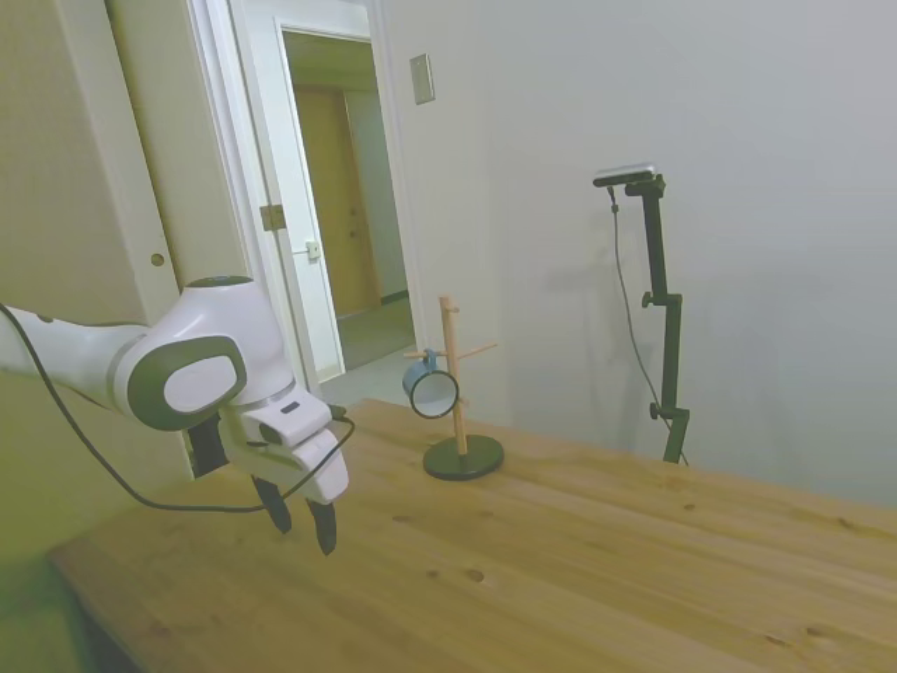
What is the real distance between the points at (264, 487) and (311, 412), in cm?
17.2
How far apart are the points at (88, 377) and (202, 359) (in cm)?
13.5
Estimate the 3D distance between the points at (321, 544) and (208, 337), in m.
0.294
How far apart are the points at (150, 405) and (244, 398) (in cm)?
10.3
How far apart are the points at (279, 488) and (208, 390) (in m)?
0.238
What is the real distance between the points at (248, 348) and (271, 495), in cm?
23.4
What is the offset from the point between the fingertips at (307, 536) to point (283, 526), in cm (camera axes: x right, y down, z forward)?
-3.6, -0.6, 1.9
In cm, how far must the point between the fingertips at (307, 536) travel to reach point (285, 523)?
4.1
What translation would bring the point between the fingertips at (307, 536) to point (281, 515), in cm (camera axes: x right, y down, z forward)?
-3.8, -2.3, 1.4
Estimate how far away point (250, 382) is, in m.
0.584
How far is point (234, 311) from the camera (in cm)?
56.4
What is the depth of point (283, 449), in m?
0.597
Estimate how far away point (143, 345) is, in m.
0.520
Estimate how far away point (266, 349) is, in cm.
59.1
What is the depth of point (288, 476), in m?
0.635
